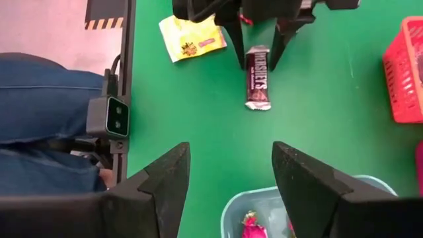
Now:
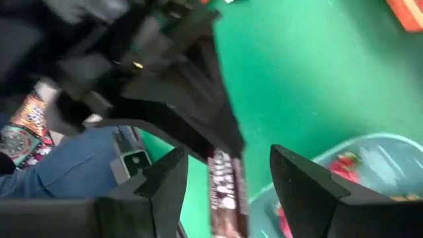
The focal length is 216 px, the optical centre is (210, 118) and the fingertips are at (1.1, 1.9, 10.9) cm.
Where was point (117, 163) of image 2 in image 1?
[99, 102]
